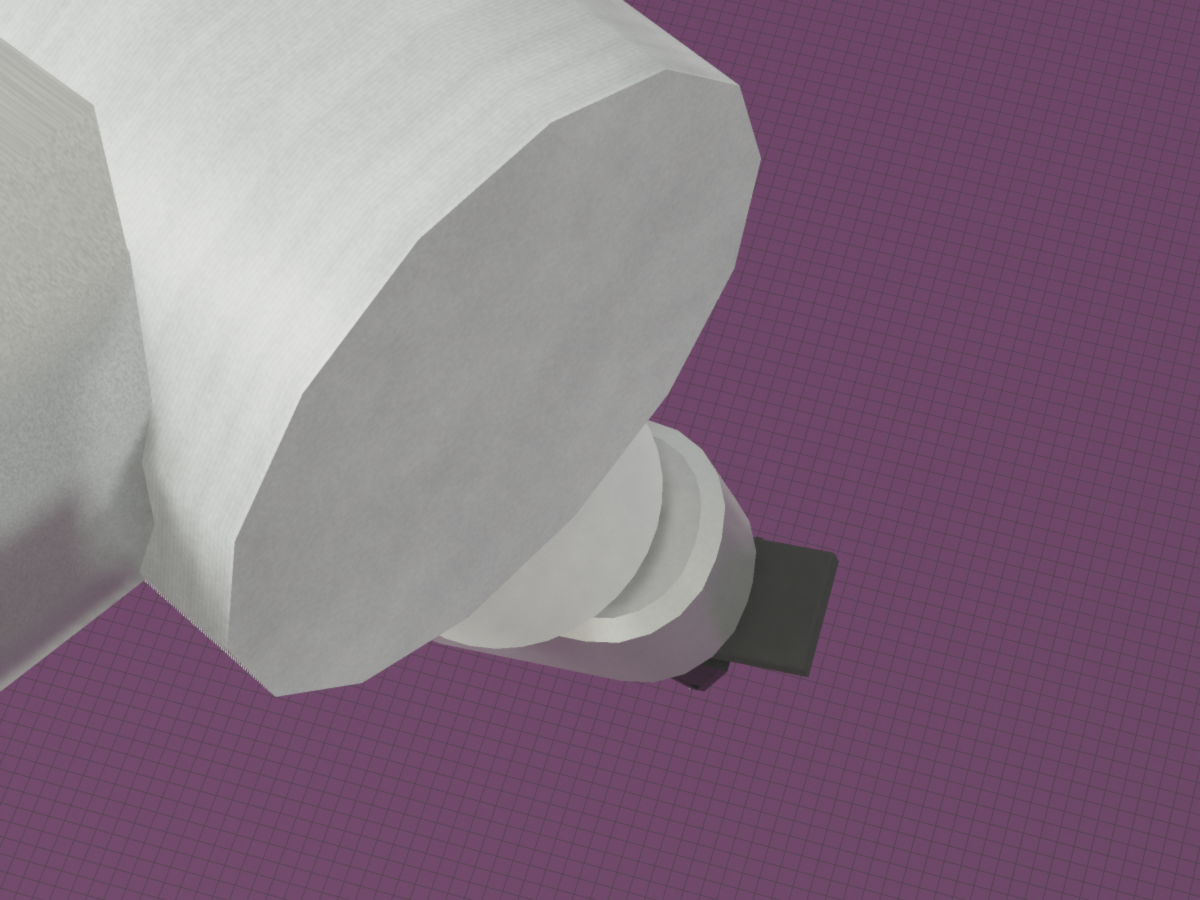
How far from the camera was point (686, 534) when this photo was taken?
549 mm

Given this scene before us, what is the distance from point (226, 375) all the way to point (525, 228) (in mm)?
42

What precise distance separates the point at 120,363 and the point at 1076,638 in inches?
54.47

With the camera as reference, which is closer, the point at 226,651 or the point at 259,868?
the point at 226,651

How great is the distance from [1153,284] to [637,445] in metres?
1.340

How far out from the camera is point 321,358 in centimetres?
36.7

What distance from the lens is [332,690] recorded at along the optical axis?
1709 mm

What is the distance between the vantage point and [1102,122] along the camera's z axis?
1.891 m

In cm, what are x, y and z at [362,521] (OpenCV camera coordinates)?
(-3.0, 0.9, 40.2)

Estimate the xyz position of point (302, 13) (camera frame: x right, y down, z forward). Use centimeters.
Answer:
(-3.6, -5.3, 38.2)

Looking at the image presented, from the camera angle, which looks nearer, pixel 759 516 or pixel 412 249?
pixel 412 249

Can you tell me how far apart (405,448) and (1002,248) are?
147.7 centimetres

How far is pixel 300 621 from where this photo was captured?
40.7 centimetres

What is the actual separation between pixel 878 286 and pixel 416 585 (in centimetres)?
142.3

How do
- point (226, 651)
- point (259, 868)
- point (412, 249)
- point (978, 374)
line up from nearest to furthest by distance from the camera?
point (412, 249), point (226, 651), point (259, 868), point (978, 374)

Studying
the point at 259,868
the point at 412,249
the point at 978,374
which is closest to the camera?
the point at 412,249

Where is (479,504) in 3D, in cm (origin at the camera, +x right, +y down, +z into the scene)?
(-1.6, 0.7, 42.8)

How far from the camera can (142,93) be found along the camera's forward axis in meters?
0.380

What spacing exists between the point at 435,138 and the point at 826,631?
4.478ft

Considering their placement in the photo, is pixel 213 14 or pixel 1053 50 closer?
pixel 213 14

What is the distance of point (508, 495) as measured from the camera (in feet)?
1.425

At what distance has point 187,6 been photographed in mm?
383

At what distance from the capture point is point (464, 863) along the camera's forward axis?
1658 millimetres
